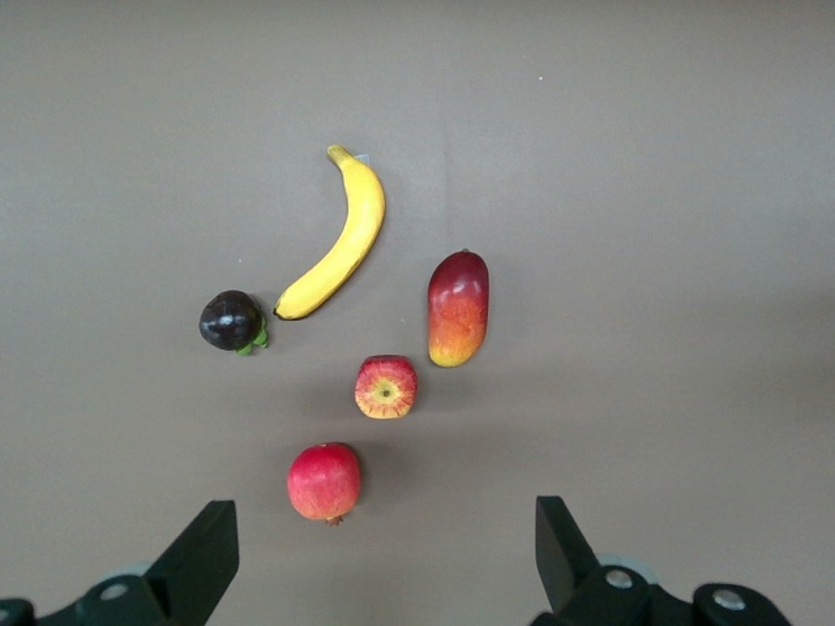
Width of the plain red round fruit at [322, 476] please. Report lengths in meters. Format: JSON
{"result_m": 0.07}
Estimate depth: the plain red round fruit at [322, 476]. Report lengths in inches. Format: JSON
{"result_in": 20}
